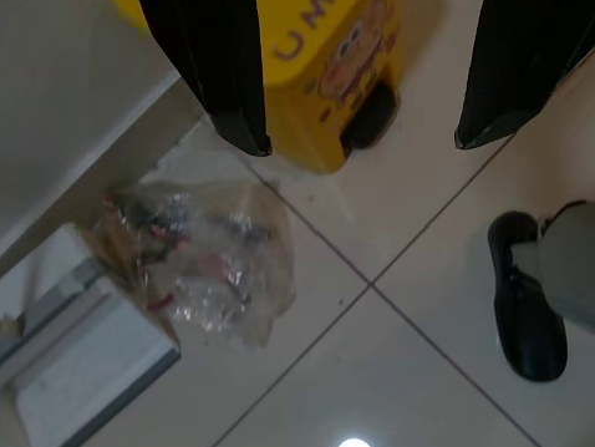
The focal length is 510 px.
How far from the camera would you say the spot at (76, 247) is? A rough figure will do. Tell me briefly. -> It's about 0.68 m away.
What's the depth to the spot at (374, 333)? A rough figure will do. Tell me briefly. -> Around 0.64 m.
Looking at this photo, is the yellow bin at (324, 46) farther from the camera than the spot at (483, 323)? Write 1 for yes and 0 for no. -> 0
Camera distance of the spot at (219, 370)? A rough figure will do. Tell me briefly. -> Around 0.66 m.
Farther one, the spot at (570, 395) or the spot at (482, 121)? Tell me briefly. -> That would be the spot at (570, 395).
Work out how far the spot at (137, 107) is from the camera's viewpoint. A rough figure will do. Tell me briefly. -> 0.68 m or so.
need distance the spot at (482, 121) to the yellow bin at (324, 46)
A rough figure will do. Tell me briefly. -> Looks like 0.36 m.
